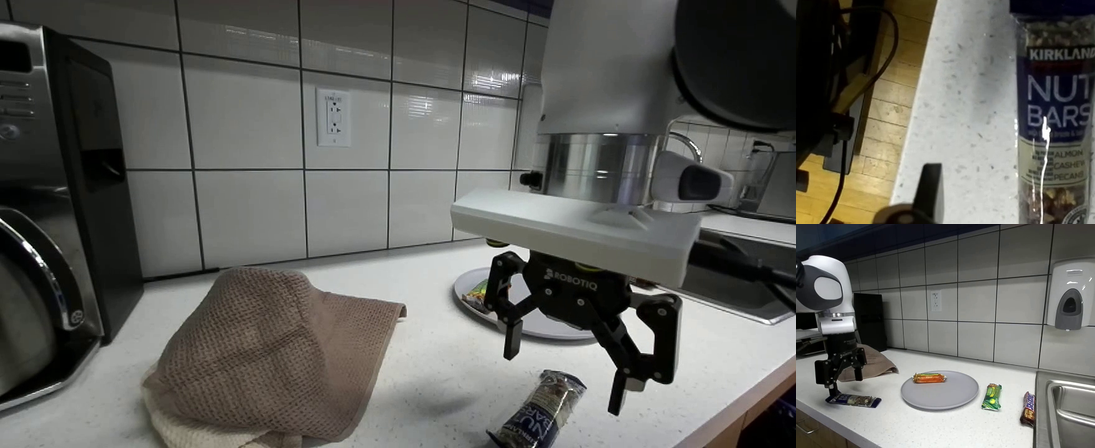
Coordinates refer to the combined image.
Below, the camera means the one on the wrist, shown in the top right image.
The distance from the camera to the nut bar seen at 1056,119 is 18.3 centimetres.
Along the camera's viewing axis, the spot at 917,38 is 109.2 centimetres out.
The distance between the camera and the spot at 979,7 comes out to 18.9 centimetres.
The distance of the nut bar seen at 1056,119 from the spot at 979,7 is about 6.3 centimetres.
Measured point to point, the spot at 853,199 and the spot at 917,38 are 52.4 centimetres apart.
As the crow flies, the spot at 1025,62 to the spot at 903,223 is 10.1 centimetres.
The spot at 1052,152 and the spot at 909,90 sit about 96.0 centimetres from each other.
